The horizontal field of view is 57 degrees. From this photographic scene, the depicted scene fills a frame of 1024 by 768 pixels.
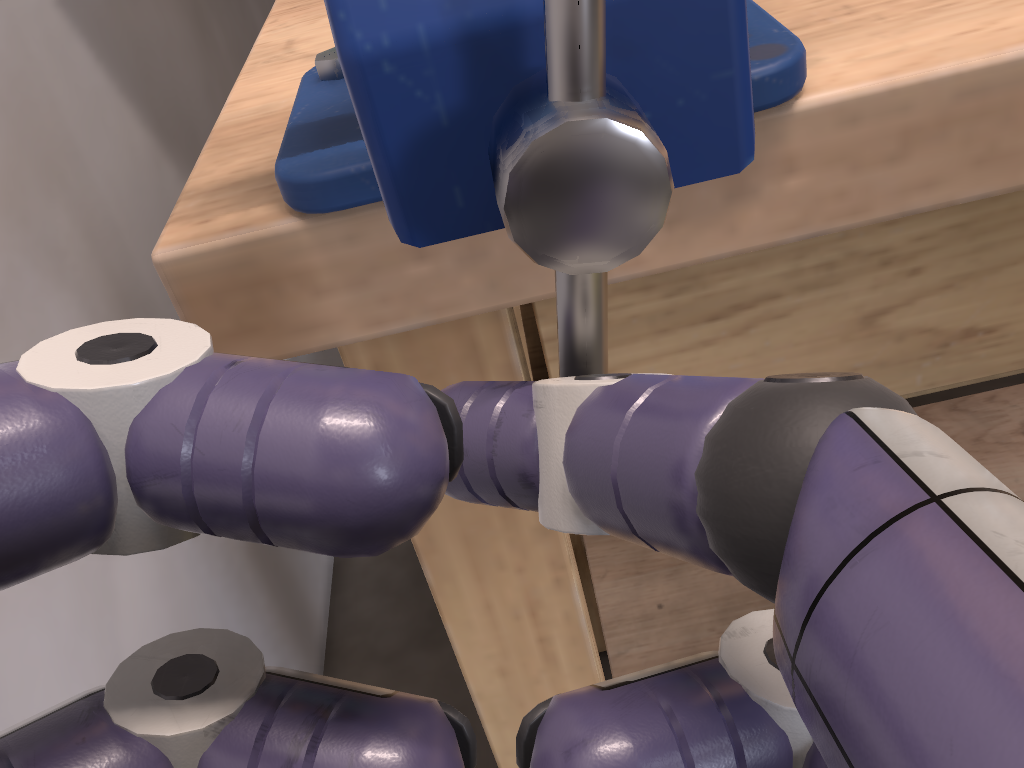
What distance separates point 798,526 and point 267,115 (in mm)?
344

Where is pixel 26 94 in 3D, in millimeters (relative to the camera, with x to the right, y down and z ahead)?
(-424, -253, 832)

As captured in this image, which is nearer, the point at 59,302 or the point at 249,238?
the point at 249,238

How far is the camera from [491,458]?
0.18 meters

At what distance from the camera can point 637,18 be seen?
172mm

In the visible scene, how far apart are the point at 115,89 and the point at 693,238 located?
35.78 inches

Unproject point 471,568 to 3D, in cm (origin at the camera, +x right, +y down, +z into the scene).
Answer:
(-1.9, 8.8, 45.4)

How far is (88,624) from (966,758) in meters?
0.78

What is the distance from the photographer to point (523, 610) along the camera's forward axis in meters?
0.47

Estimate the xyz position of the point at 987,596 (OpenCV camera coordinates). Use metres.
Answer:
(0.039, 0.017, 0.078)

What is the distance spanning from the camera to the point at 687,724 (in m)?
0.15

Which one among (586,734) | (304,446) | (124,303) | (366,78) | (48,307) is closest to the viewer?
(304,446)

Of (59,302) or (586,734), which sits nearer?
(586,734)

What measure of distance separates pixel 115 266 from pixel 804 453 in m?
0.93

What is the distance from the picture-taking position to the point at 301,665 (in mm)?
1209

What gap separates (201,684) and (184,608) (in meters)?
0.82

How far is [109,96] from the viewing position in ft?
3.31

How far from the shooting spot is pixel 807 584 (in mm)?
93

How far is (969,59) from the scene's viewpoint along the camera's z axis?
0.29 metres

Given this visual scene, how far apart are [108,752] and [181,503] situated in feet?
0.16

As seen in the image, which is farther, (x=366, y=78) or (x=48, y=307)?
(x=48, y=307)

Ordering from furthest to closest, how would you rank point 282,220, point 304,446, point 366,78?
1. point 282,220
2. point 366,78
3. point 304,446

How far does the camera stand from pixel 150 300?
3.271ft
